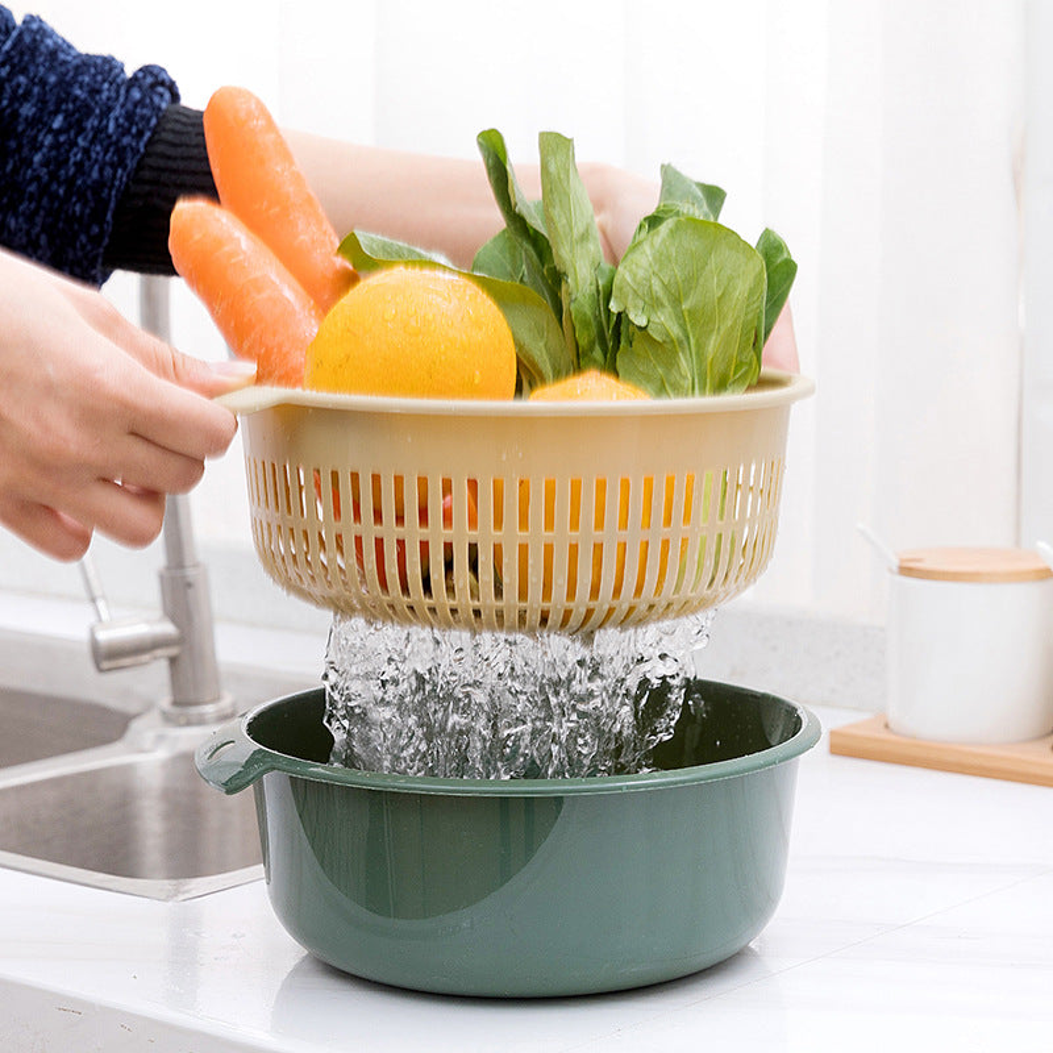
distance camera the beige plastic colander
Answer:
94.8 centimetres
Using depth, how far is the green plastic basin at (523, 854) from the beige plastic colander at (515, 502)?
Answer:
14.1 centimetres
